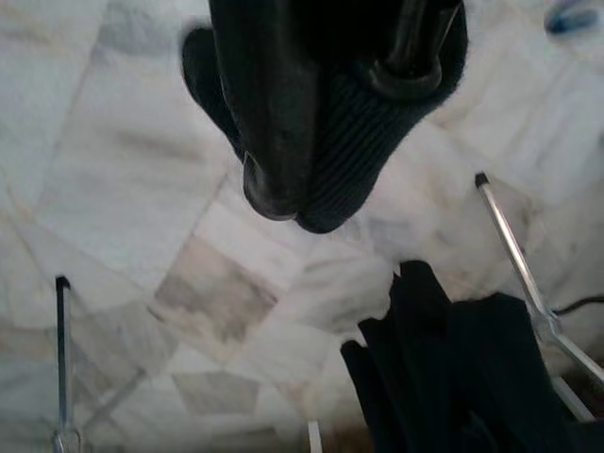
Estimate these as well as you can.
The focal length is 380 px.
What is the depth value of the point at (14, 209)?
817 millimetres.
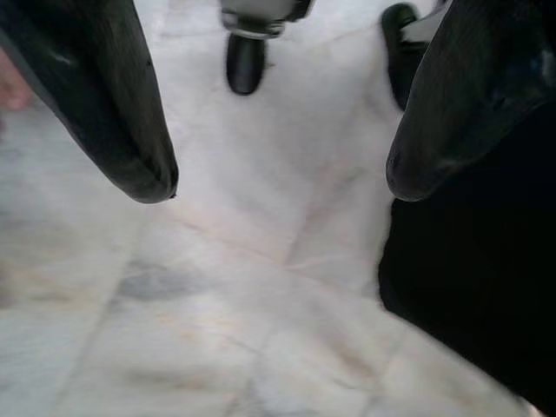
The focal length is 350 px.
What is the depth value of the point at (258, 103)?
604 millimetres.
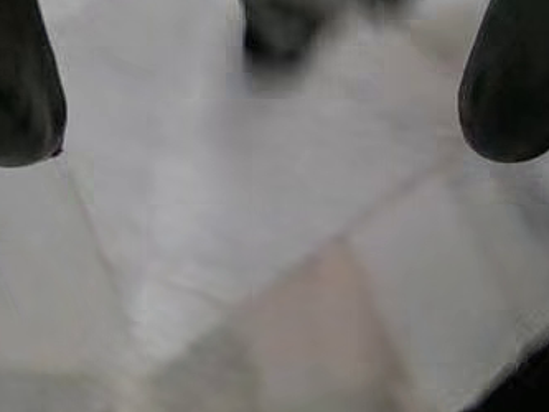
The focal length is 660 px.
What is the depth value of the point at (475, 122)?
111 millimetres.
